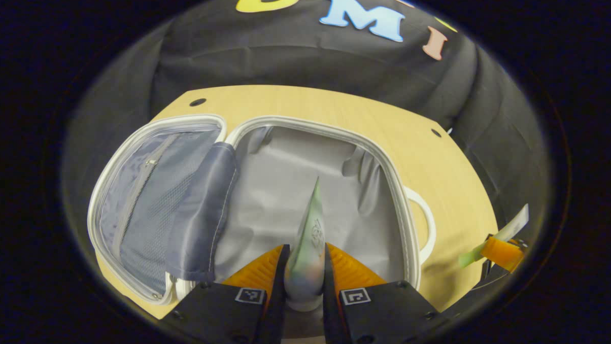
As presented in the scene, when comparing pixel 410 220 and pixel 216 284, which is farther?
pixel 410 220

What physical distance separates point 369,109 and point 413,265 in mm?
608

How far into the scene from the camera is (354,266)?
94 mm

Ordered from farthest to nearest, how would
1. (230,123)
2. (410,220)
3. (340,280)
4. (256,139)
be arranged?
(230,123), (256,139), (410,220), (340,280)

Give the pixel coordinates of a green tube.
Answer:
(309,237)

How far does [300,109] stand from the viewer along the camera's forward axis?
0.463 m

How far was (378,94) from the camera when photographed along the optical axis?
2.466 ft

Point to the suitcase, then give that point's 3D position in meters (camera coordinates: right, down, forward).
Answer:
(265, 196), at (-0.062, 0.042, 0.239)

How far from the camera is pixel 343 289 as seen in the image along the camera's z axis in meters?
0.062

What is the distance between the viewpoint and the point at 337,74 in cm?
67.0

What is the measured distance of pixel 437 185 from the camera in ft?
1.118

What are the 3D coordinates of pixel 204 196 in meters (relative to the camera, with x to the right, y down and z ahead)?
(-0.112, 0.029, 0.154)

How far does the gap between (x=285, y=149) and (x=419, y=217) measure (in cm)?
31.3

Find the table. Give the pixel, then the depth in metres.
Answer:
(437, 166), 0.402 metres

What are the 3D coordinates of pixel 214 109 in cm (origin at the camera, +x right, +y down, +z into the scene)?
(-28.3, -22.6, 41.6)

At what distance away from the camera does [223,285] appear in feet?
0.190

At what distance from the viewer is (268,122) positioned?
252 mm

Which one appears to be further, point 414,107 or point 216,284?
point 414,107

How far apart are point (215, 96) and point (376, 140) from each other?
58.2 centimetres

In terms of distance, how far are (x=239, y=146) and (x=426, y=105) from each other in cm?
102.9
